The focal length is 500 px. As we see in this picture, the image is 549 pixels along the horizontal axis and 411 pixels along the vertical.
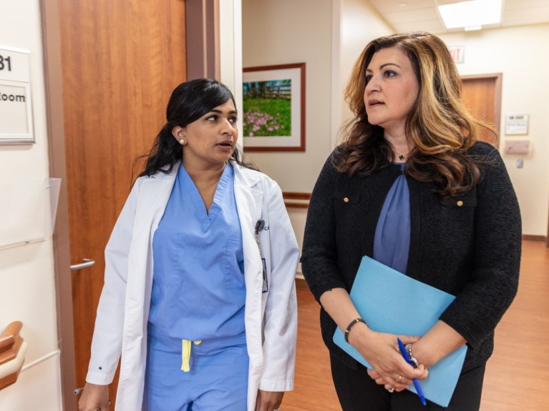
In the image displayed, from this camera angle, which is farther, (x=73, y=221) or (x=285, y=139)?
(x=285, y=139)

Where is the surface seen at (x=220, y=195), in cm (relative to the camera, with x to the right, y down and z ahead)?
(-16, -3, 147)

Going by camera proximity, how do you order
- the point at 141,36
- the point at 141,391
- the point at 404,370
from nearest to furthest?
the point at 404,370 < the point at 141,391 < the point at 141,36

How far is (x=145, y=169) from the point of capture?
1.56 metres

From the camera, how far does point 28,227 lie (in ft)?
4.58

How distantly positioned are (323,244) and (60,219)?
831mm

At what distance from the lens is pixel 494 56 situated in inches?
267

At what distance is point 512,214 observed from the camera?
1208 mm

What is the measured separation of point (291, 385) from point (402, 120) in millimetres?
809

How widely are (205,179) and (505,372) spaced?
2461mm

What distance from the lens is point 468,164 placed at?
124 centimetres

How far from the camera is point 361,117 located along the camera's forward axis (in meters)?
1.45

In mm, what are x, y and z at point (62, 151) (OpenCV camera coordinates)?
(-666, -169, 1539)

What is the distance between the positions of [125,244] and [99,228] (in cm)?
50

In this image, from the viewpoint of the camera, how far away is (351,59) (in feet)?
15.9

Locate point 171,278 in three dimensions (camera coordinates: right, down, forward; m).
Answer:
(-0.29, 0.21, 1.41)

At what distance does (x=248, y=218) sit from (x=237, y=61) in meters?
1.55

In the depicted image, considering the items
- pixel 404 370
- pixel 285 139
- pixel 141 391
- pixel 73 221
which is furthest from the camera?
pixel 285 139

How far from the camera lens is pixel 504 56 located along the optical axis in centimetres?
673

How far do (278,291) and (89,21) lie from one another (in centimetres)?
122

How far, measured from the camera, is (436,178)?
1.24 metres

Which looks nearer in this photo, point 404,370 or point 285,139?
point 404,370

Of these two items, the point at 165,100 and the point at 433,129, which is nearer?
the point at 433,129
